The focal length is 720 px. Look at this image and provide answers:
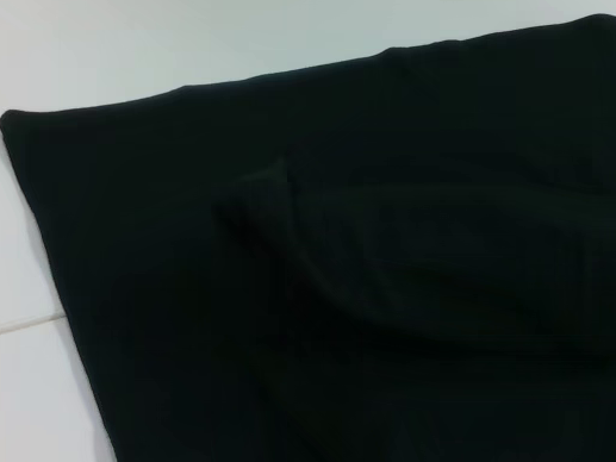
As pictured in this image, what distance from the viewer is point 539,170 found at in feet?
1.360

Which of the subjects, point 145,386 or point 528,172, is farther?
point 528,172

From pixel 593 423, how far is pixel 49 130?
1.013ft

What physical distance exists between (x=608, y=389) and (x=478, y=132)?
0.188 m

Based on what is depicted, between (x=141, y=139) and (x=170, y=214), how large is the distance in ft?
0.226

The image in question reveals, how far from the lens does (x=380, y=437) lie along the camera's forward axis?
0.267m

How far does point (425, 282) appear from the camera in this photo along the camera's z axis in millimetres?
332

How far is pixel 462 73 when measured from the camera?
49.5 centimetres

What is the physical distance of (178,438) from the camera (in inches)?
10.41

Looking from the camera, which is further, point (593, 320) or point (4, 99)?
point (4, 99)

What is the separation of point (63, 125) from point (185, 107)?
71 mm

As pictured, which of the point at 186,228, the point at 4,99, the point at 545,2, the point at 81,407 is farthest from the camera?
the point at 545,2

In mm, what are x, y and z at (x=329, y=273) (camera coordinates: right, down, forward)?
(10, 19, 329)

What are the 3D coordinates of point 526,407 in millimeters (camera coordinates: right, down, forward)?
(84, 69, 286)

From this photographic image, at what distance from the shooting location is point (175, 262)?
1.088ft

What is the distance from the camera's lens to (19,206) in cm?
35.8

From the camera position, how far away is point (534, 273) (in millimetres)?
339

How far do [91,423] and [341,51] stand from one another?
0.334 m

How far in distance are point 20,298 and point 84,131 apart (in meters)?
0.126

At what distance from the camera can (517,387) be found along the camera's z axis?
0.295 m

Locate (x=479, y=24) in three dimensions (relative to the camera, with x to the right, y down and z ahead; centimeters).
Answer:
(13.0, -15.8, 56.6)

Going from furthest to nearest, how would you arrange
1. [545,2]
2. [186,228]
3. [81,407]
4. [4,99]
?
[545,2], [4,99], [186,228], [81,407]
